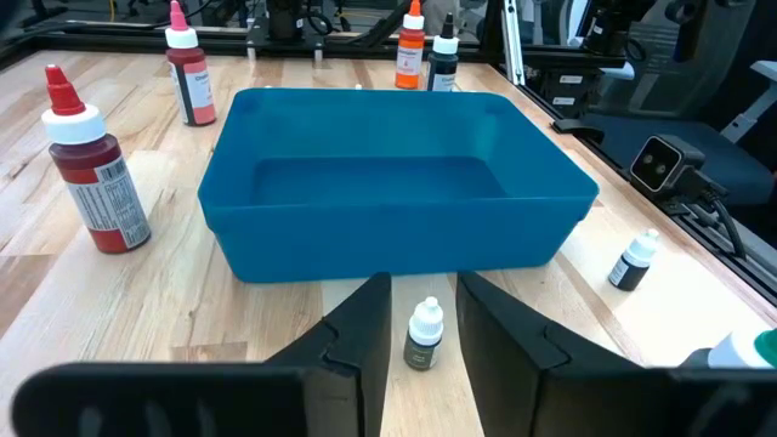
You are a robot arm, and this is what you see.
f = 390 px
- For an arm entering from the left edge of the camera's view, which of the cap at column 425, row 328 or the red bottle at column 85, row 151 is first in line?
- The red bottle
- If this camera image were flipped horizontally once, which side of the cap at column 425, row 328 would the red bottle at column 85, row 151 be on: left or right?
- Right
- Which has less clearance from the photo's top edge, the red bottle at column 85, row 151 or the cap at column 425, row 328?
- The red bottle
